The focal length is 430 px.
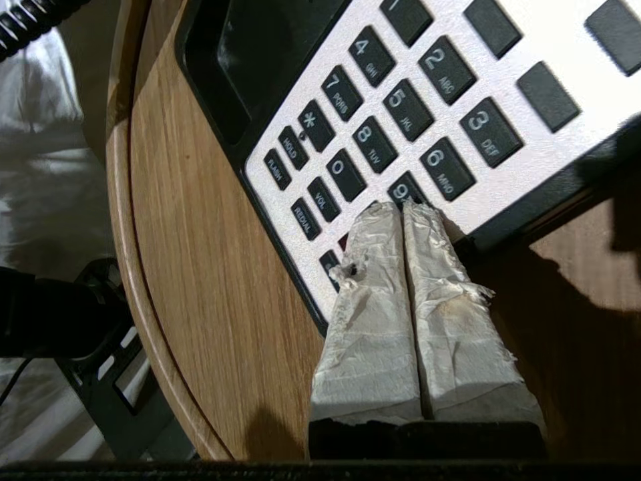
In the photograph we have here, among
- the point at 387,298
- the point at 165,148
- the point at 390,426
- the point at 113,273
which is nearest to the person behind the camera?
the point at 390,426

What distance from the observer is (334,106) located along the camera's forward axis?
0.445 ft

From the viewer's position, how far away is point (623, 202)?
0.122 m

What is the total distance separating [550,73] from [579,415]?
11.6cm

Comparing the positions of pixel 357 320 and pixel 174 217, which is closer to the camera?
pixel 357 320

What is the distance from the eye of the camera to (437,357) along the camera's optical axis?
0.073m

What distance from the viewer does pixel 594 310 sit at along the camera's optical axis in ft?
0.434

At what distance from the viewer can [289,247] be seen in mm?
166

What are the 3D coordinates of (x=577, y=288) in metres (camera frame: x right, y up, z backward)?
(0.085, -0.016, -0.134)

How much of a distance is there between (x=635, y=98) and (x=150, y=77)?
0.260 metres

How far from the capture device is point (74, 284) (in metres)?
0.532

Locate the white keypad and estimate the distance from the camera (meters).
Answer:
[533,160], 0.096 meters

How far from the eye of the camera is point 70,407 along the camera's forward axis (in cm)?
78.0

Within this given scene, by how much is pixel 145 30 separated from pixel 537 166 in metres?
0.256

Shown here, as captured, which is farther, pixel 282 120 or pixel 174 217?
pixel 174 217

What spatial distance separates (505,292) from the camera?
0.494ft

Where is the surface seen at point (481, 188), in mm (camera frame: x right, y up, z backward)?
(41, 13, -106)

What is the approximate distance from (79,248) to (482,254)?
616 mm
